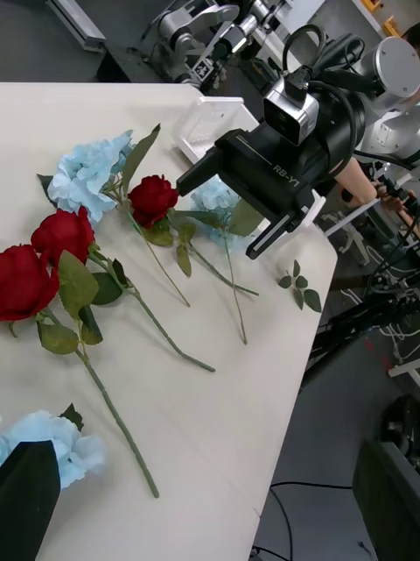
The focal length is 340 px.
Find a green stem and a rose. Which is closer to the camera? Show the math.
Green stem: at (50, 314), depth ~ 37.7 cm
Rose: at (152, 199), depth ~ 54.7 cm
Compare the depths: 37.7 < 54.7
Closer to the camera: green stem
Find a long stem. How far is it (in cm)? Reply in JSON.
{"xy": [136, 226], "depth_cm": 55.1}
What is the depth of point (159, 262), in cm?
56.7
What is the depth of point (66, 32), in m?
2.258
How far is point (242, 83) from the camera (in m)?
4.280
